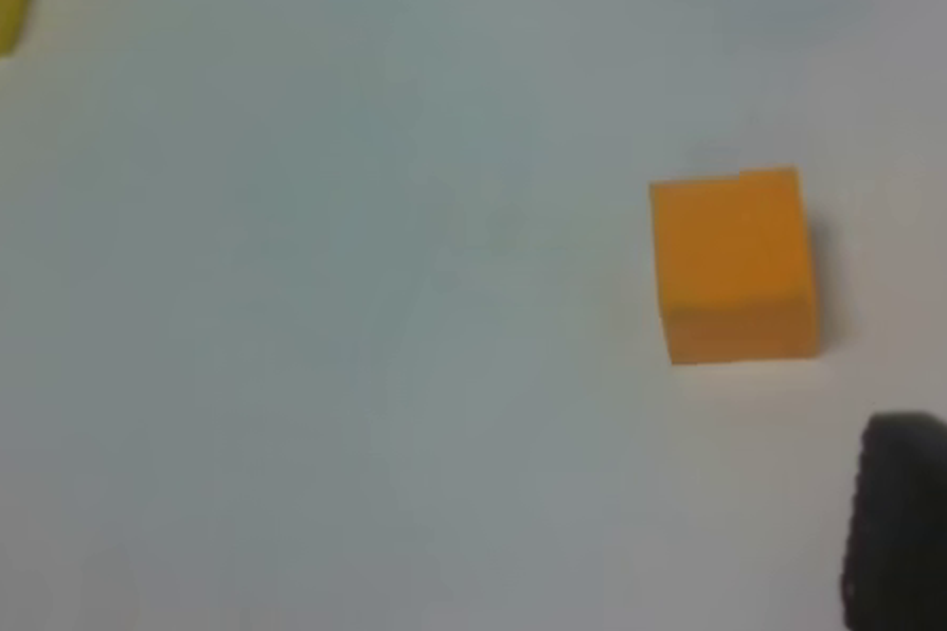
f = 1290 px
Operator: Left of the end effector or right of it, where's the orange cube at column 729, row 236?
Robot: Right
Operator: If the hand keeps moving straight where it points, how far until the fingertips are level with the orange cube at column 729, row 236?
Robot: 0.213 metres
